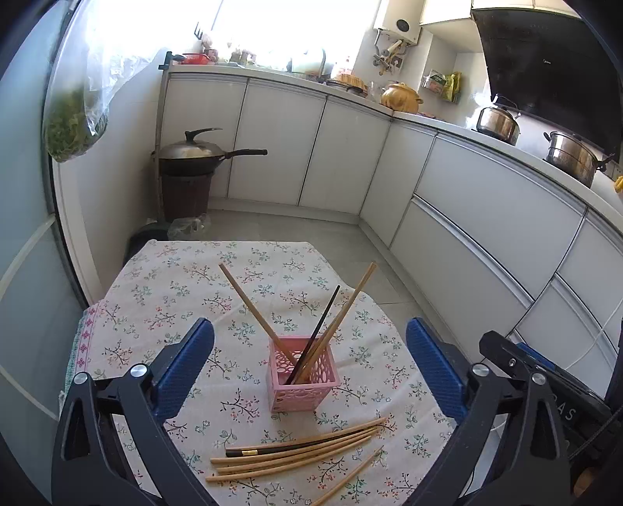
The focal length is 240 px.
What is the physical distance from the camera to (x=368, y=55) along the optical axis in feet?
4.247

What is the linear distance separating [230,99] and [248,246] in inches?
32.06

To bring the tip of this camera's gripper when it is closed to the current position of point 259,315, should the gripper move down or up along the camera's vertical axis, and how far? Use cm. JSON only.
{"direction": "down", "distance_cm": 3.2}

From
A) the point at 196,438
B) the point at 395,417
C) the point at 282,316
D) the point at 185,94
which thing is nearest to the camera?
the point at 196,438

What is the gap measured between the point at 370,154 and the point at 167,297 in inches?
49.04

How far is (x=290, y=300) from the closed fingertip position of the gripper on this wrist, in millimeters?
348

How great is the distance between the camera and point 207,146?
2.845 ft

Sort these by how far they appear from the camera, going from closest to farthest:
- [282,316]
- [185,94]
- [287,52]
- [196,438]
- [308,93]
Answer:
[196,438] → [282,316] → [185,94] → [308,93] → [287,52]

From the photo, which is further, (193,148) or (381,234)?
(381,234)

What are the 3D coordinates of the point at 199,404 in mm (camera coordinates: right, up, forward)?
(-154, -208, 259)

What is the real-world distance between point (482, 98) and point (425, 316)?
1.425 m

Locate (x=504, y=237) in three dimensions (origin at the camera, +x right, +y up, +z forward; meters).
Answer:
(0.620, 0.056, 0.586)

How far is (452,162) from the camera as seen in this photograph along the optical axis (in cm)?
79.0

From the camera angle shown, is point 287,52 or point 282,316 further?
point 287,52

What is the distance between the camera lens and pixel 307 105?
1023mm

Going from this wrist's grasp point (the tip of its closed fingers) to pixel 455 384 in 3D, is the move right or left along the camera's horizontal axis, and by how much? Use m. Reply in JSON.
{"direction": "right", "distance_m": 0.050}

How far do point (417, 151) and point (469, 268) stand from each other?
1.972ft

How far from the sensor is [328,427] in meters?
0.278

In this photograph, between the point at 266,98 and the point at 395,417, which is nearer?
the point at 395,417

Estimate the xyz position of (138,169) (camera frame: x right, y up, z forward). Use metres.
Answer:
(-0.702, 0.344, 0.743)

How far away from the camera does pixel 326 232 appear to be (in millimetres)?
1369

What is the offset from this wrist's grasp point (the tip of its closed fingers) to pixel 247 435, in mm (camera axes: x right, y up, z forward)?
(-85, -206, 114)

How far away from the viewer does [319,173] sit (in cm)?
127.0

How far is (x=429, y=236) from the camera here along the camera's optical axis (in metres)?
0.928

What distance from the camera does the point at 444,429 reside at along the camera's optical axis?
287mm

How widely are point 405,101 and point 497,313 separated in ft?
3.669

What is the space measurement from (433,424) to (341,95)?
1.317m
